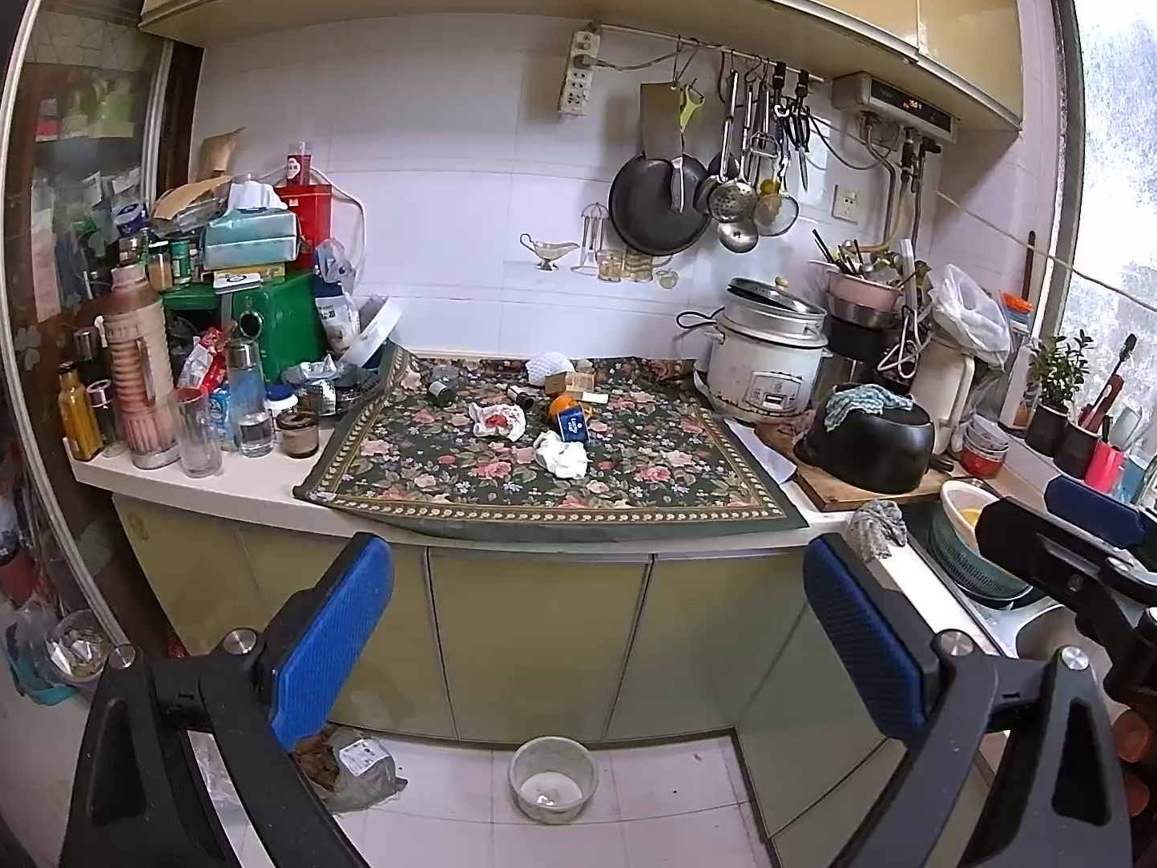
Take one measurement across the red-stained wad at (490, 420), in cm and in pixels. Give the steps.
Real span ≈ 9.9 cm
Endpoints: (471, 418), (526, 424)
Span in pixels = √((526 − 471)² + (424 − 418)²) = 55 px
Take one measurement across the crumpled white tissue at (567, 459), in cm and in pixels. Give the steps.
Real span ≈ 9.1 cm
Endpoints: (534, 447), (586, 467)
Span in pixels = √((586 − 534)² + (467 − 447)²) = 56 px
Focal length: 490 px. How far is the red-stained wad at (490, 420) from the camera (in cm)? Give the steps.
Distance = focal length × real span / span in pixels = 490 × 9.9 / 55 = 88.2 cm
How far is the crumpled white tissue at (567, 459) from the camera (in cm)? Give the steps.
Distance = focal length × real span / span in pixels = 490 × 9.1 / 56 = 79.6 cm
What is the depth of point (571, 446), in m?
0.827
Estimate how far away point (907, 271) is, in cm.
96.6
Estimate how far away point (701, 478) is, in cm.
80.8
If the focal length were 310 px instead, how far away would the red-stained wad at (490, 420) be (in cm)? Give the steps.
Distance = focal length × real span / span in pixels = 310 × 9.9 / 55 = 55.8 cm
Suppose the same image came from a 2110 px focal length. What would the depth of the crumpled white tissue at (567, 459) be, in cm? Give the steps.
Distance = focal length × real span / span in pixels = 2110 × 9.1 / 56 = 342.9 cm
